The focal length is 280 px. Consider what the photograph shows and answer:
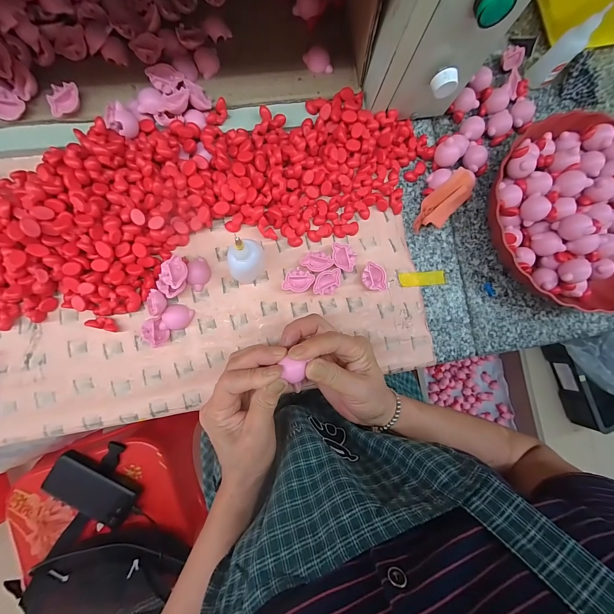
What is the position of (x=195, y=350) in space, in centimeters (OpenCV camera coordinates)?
(-12.7, 5.0, 32.3)

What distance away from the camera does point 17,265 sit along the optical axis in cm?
27.6

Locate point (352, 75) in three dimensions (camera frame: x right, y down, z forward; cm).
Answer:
(5.7, -29.0, 35.5)

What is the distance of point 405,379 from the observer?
512mm

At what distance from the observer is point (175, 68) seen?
31.9 cm

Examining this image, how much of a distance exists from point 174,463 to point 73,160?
1.748 feet

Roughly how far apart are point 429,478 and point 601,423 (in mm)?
1351

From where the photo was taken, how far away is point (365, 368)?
0.916 feet

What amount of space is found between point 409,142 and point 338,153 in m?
0.105

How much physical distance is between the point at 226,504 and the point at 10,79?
19.19 inches

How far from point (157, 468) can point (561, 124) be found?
2.769ft

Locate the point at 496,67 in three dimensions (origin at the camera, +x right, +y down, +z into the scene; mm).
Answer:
(273, -345, 407)

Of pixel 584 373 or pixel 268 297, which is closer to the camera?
pixel 268 297

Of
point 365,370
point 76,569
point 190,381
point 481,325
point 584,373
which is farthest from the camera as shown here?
point 584,373

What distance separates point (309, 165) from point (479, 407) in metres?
1.194

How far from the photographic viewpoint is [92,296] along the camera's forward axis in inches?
11.60

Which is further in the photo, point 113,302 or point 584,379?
point 584,379

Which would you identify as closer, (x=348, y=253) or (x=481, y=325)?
(x=348, y=253)

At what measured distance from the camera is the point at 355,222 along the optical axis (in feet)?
1.141

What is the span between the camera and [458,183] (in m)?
0.346

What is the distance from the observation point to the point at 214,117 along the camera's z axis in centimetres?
32.6

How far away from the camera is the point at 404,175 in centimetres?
37.0

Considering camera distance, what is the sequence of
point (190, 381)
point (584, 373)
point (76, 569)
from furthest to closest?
point (584, 373), point (76, 569), point (190, 381)
